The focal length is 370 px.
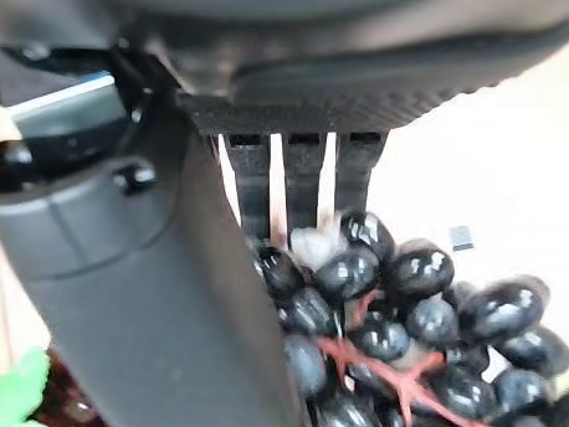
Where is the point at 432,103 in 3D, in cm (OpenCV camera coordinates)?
(2.6, -2.0, 7.1)

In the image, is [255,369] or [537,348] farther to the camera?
[537,348]

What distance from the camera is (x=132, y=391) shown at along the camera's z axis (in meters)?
0.065

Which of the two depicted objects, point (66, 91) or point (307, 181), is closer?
point (66, 91)

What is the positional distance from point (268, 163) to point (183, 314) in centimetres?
7.8

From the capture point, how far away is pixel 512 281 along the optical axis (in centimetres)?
11.5

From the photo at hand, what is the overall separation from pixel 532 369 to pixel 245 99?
115 mm

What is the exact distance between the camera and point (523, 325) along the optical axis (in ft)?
0.366

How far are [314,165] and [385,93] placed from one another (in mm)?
61

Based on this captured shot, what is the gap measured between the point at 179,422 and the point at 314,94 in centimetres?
6.8

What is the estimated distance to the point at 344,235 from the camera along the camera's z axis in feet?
0.446

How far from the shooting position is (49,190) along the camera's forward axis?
4.7cm

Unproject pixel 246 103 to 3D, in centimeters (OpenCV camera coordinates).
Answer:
(-0.7, -2.0, 6.9)

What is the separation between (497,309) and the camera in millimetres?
113

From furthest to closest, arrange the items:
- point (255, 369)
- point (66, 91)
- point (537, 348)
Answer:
1. point (537, 348)
2. point (255, 369)
3. point (66, 91)

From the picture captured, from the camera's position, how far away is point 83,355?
5.9 centimetres

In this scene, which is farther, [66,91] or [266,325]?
[266,325]

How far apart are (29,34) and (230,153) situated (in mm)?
70

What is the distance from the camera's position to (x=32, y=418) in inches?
6.45

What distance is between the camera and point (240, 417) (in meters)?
0.074

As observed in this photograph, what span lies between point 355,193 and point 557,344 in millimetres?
76

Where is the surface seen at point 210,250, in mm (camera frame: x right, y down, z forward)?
(-13, 6, 62)

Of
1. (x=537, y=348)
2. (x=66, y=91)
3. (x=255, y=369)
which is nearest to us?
(x=66, y=91)
